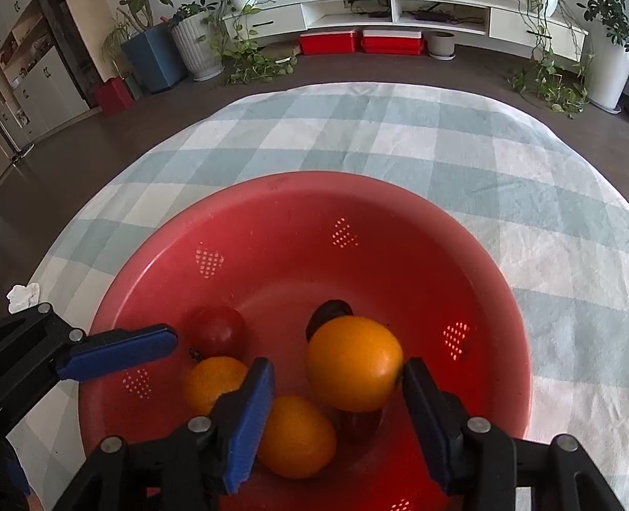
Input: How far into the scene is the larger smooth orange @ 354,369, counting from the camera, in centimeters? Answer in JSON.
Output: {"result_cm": 10.2}
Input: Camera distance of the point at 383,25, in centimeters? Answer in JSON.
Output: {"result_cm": 141.8}
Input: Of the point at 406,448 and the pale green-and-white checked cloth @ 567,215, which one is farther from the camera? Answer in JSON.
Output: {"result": "pale green-and-white checked cloth @ 567,215"}
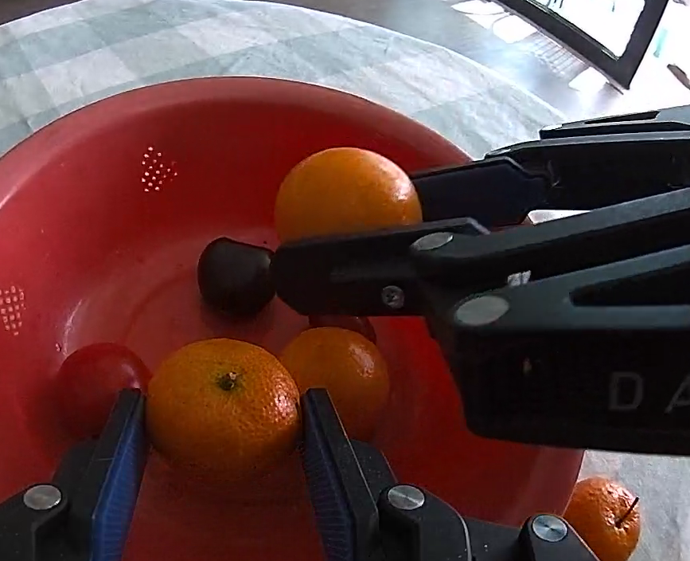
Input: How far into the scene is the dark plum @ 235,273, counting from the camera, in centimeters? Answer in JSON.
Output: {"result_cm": 16.7}
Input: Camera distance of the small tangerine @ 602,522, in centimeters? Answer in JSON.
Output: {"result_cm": 13.6}
